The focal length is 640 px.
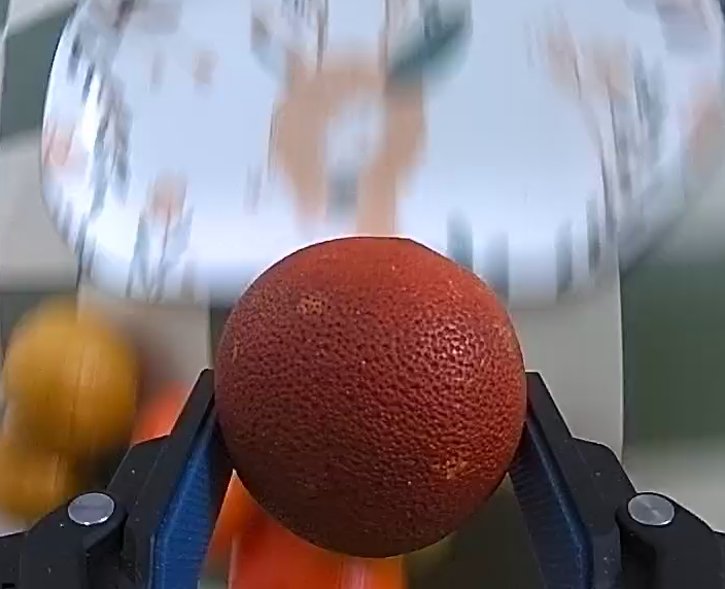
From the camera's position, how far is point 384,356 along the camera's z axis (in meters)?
0.087

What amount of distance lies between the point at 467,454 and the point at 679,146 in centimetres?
12.0

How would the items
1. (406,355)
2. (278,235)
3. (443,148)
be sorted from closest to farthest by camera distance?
(406,355) < (443,148) < (278,235)

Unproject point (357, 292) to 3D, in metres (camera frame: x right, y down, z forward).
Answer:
(-0.001, 0.000, 0.090)

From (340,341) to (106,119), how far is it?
0.718ft

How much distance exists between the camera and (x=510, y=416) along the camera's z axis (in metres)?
0.095

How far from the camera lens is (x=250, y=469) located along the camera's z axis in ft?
0.311

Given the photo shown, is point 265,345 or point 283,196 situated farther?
point 283,196

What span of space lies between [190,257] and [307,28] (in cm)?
9.7

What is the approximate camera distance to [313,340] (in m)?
0.088

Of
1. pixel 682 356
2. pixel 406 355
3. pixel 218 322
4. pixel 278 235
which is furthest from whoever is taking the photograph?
pixel 218 322

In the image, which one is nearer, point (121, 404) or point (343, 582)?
point (343, 582)

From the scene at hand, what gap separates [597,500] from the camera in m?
0.078

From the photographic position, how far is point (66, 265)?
0.287 m

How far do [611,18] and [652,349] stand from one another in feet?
0.347

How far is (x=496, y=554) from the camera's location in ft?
0.684

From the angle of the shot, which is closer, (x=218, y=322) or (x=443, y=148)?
(x=443, y=148)

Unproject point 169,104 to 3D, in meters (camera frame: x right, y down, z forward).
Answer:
(-0.081, -0.078, 0.248)

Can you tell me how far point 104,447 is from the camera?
0.243 metres

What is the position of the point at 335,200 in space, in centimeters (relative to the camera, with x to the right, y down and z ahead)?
(-0.9, -3.2, 21.8)

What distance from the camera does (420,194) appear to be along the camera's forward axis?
205 millimetres

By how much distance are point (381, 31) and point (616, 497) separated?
18.0cm
